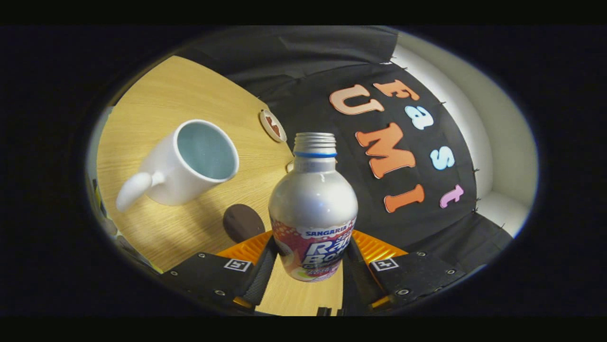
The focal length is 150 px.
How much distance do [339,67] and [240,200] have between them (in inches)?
46.14

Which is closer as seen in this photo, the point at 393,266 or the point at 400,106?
the point at 393,266

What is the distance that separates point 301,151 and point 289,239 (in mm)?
72

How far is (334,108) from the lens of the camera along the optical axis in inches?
33.86

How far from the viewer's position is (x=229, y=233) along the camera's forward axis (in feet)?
0.69

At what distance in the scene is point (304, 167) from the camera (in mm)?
101

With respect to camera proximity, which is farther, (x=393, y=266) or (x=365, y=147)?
(x=365, y=147)

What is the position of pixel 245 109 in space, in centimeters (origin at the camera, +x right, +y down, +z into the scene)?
(-25.5, -30.2, 53.8)

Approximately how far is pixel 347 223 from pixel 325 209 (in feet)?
0.08

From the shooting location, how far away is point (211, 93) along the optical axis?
0.31 m

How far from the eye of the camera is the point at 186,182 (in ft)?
0.33

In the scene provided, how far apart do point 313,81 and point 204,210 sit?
108.3 centimetres

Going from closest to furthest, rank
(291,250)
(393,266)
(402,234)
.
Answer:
1. (393,266)
2. (291,250)
3. (402,234)

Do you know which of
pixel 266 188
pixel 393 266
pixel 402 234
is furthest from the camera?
pixel 402 234

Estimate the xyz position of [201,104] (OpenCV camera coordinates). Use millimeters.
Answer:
(-255, -189, 259)

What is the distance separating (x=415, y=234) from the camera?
73.5cm

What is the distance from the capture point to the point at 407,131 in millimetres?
765

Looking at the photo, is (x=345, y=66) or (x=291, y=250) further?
(x=345, y=66)

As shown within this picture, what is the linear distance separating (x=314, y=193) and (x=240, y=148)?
36.2 cm

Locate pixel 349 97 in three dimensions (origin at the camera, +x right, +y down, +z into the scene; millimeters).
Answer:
(266, -565, 841)

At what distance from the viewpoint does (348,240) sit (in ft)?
0.38

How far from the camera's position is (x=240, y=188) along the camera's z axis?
31.4 cm

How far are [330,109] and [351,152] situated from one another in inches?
13.07
